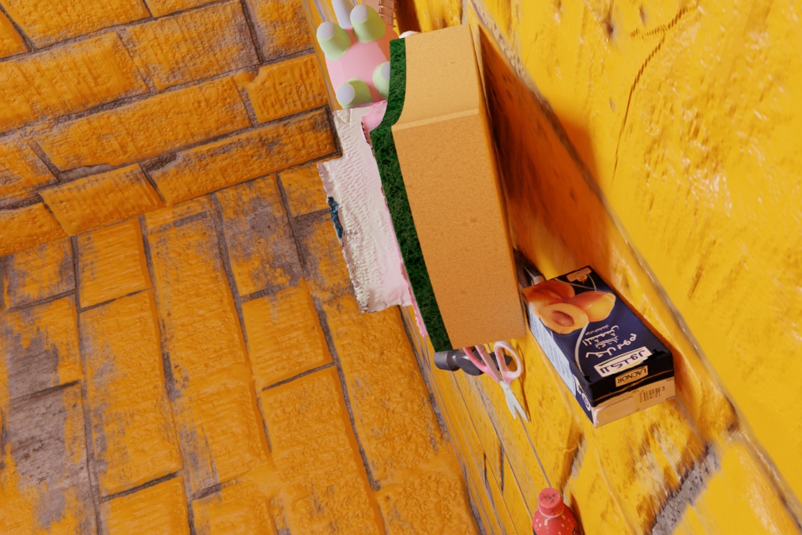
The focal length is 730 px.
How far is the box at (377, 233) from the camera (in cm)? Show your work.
Endpoints: (378, 102), (422, 335)
Real span ~ 23.5 cm
Span in pixels = sqrt((422 - 378)**2 + (335 - 102)**2) = 237 px
Distance from the camera = focal length * real span / span in pixels = 730 * 23.5 / 237 = 72.4 cm
